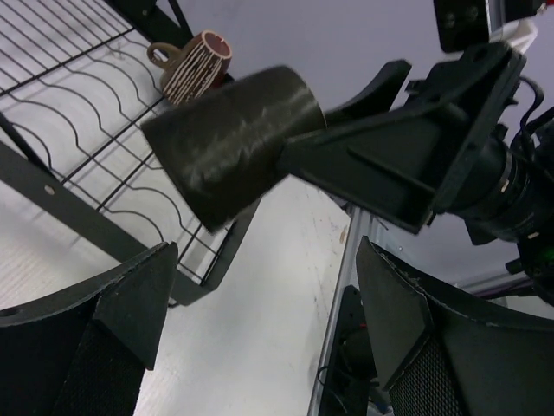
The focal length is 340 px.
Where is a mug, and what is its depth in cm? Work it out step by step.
Position in the image: (196, 67)
Opposite edges: (162, 75), (229, 47)
Size in pixels = sqrt((229 - 162)^2 + (75 - 47)^2) = 73 px
Actual size ≈ 9.0 cm
Distance = focal length * actual size / size in pixels = 340 * 9.0 / 73 = 41.9 cm
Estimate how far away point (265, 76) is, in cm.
16.5
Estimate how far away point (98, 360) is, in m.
0.09
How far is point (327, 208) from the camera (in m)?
0.60
